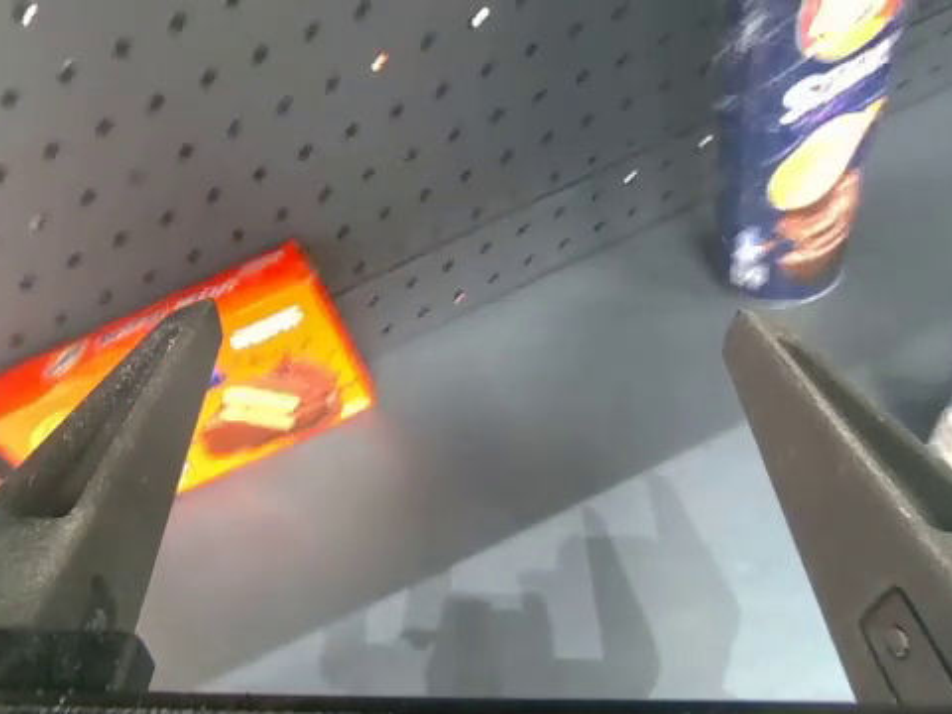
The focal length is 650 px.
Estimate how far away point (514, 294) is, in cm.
41.7
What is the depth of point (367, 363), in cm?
40.9
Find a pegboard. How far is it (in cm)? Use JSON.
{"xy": [56, 151], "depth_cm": 27.7}
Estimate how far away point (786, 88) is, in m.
0.264
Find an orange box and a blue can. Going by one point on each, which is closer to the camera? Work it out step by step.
Orange box: pixel (290, 387), depth ≈ 35.0 cm
Blue can: pixel (806, 52), depth ≈ 25.4 cm
Compare the depths: 25.4 < 35.0
Closer: blue can
